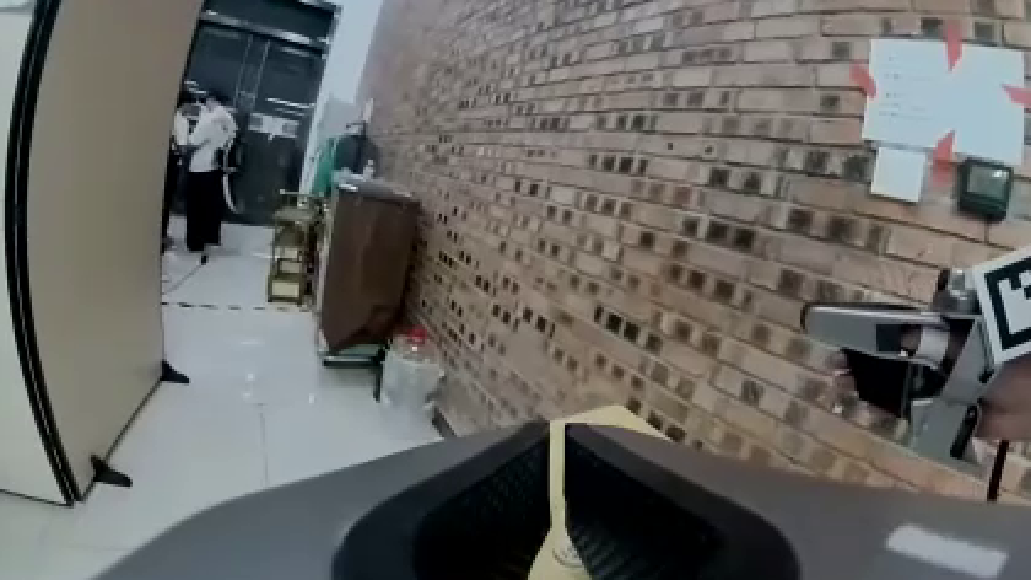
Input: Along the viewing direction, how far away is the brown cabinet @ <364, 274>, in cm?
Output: Approximately 177.2 centimetres.
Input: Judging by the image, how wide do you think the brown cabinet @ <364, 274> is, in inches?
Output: Around 18.8 inches, I'd say.
